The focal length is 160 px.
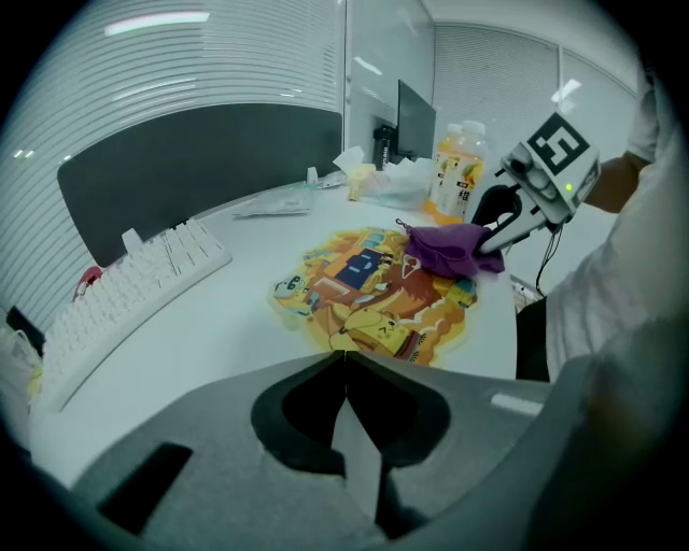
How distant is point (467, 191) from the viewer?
0.216m

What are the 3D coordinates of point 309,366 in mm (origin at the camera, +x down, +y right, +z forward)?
(53, -20, 83)

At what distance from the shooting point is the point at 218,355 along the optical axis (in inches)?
4.07

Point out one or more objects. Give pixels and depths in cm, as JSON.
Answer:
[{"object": "purple cloth", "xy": [447, 245], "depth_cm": 17.4}]

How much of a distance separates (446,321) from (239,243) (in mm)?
289

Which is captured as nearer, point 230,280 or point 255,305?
point 255,305

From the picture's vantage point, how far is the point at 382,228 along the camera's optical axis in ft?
0.874

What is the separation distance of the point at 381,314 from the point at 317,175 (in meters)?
0.549

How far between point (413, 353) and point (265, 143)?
1.797ft

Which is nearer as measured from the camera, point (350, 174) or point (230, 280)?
point (230, 280)

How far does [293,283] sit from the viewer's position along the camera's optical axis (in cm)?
16.6

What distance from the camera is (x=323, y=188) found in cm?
46.3

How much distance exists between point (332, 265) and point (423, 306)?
0.109 m

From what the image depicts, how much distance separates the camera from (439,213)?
0.274 meters

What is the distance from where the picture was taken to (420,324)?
0.132 m

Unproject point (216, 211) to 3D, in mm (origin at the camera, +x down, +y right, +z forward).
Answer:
(-158, -325, 335)

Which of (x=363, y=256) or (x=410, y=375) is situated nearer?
(x=410, y=375)

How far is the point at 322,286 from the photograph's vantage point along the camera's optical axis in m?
0.164
